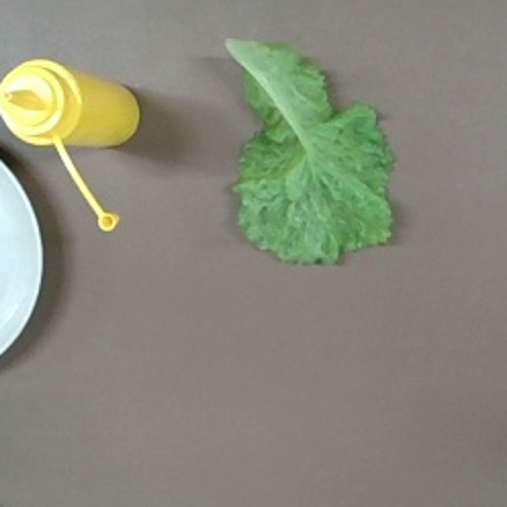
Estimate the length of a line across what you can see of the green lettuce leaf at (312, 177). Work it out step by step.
True span: about 14.2 cm
Edge pixels: (307, 62), (316, 263)
Span in the image = sqrt((316 - 307)^2 + (263 - 62)^2) = 201 px
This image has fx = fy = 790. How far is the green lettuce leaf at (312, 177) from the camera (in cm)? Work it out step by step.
Distance = focal length * true span / span in the image = 790 * 14.2 / 201 = 55.8 cm
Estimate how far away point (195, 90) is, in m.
0.575
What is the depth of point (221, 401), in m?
0.601
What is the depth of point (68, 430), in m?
0.612
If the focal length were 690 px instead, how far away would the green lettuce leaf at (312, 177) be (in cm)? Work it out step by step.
Distance = focal length * true span / span in the image = 690 * 14.2 / 201 = 48.7 cm
